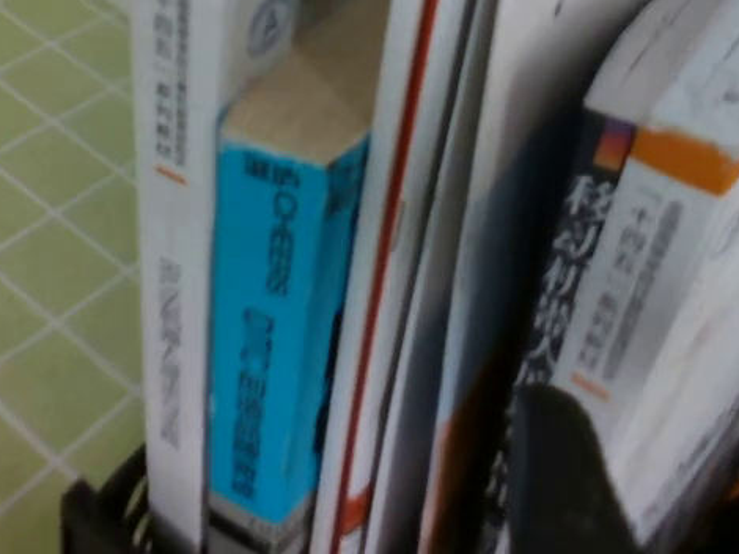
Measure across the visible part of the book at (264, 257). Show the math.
Physical span ≈ 2.8 cm
Opposite edges: (215, 250), (347, 269)
Apparent span = √((347 − 215)² + (269 − 250)²) = 133 px
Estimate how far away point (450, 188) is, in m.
0.182
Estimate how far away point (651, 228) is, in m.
0.168
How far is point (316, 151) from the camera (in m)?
0.180
